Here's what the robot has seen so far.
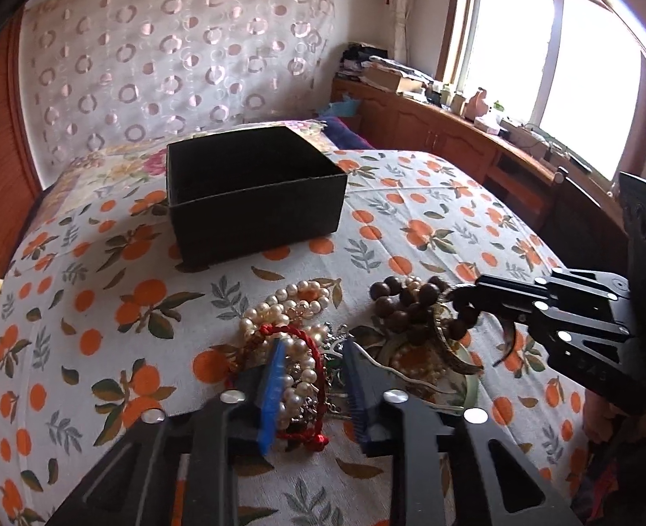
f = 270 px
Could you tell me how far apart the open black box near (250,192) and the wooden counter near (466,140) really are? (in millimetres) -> ~1402 mm
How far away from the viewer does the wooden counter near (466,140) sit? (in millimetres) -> The depth is 1146 mm.
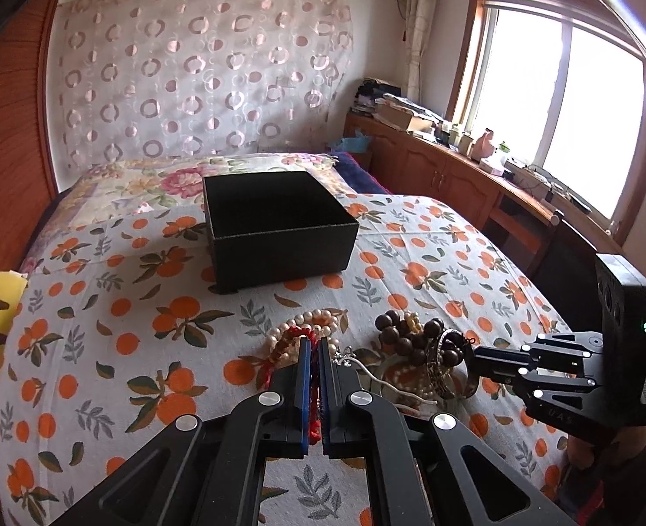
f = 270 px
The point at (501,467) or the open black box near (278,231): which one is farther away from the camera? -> The open black box near (278,231) is the more distant one.
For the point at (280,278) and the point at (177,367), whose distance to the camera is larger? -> The point at (280,278) is more distant.
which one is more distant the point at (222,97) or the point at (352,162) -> The point at (222,97) is deeper.
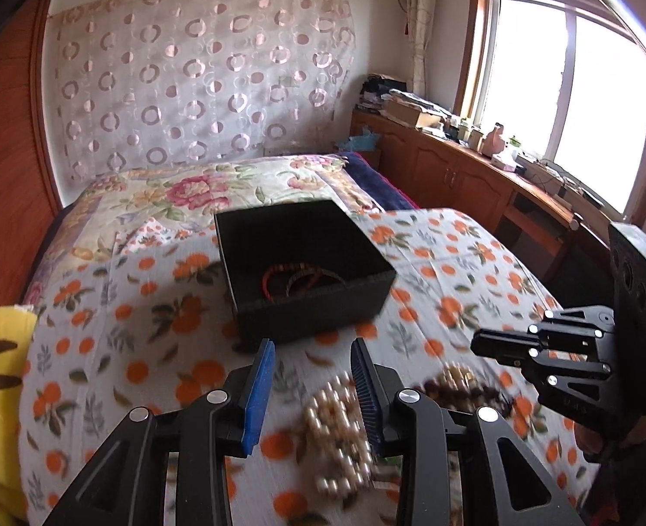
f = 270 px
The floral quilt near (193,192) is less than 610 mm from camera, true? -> no
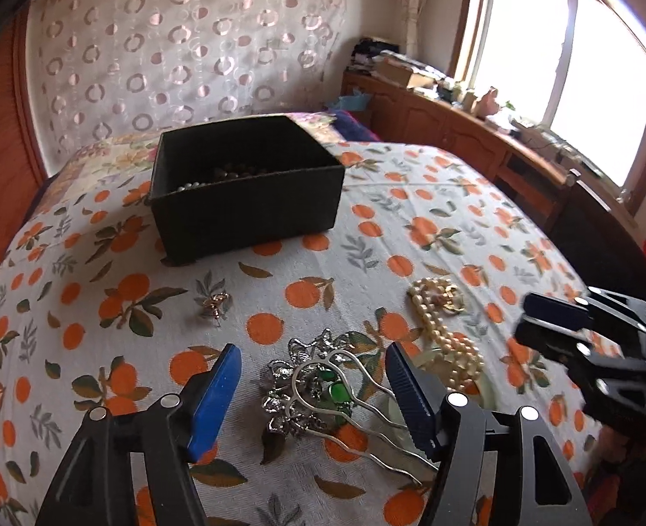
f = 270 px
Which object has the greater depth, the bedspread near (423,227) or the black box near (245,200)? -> Looks like the bedspread.
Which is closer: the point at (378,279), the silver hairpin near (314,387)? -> The silver hairpin near (314,387) is in front.
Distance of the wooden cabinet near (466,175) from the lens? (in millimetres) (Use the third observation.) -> That's 1278 mm.
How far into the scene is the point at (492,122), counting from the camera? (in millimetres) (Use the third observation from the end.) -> I'd estimate 1449 mm.
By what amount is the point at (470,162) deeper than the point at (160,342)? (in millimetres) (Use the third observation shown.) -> The gap is 1041 mm.
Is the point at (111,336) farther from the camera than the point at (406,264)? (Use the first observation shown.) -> no
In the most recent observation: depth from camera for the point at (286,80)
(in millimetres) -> I'd estimate 1699 mm.
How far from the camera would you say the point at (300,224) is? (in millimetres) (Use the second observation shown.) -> 318 mm from the camera.
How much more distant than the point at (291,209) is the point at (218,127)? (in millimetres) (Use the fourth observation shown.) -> Just about 41 mm.
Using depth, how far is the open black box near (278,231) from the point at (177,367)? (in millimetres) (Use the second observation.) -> Approximately 126 mm.
